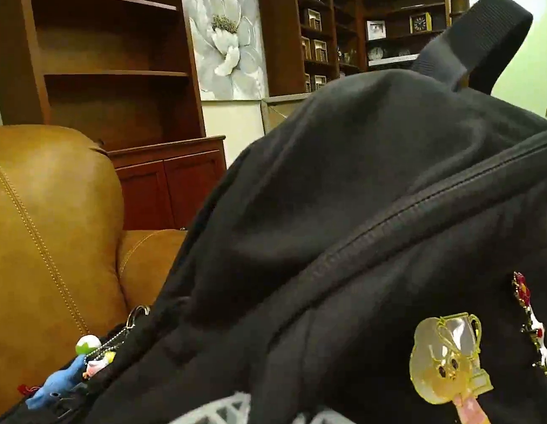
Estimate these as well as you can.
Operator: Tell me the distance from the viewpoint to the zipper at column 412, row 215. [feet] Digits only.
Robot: 0.4
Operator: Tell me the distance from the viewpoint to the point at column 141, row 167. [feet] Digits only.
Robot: 5.5
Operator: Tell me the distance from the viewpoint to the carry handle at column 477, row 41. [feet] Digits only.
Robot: 0.6
